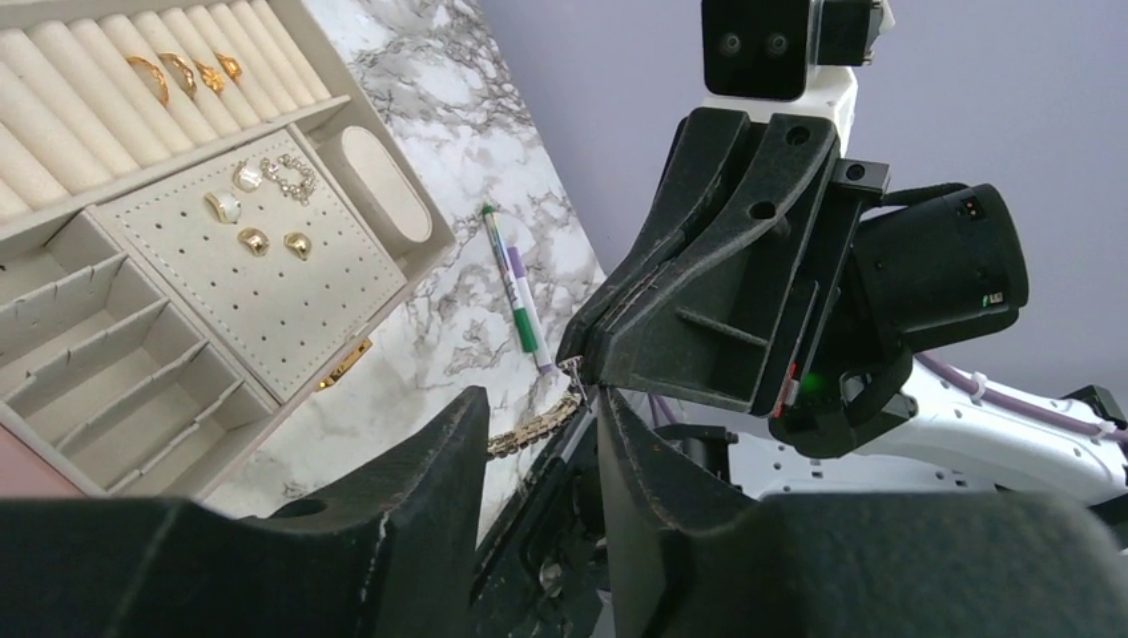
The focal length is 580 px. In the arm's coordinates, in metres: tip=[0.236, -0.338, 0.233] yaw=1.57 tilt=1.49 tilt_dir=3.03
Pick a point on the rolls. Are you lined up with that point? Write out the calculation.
Rolls: at (53, 120)
Where the gripper would land if lowered vertically: (541, 398)
Error right in the image ~ -0.103 m
Error up in the image ~ 0.109 m
Image right, in the arm's axes = (cos(yaw), sin(yaw)) = (cos(1.57), sin(1.57)) = (0.001, 1.000)
Image up, in the arm's axes = (-sin(yaw), cos(yaw)) = (-1.000, 0.001)
Move = error right * image right + error up * image up = -0.103 * (0.001, 1.000) + 0.109 * (-1.000, 0.001) = (-0.109, -0.103) m
Goal = tip + move = (0.236, -0.338) + (-0.109, -0.103) = (0.127, -0.441) m
Distance to move = sqrt((-0.109)**2 + (-0.103)**2) = 0.150 m
Lined up (within 0.02 m)? 0.150 >= 0.02, so no
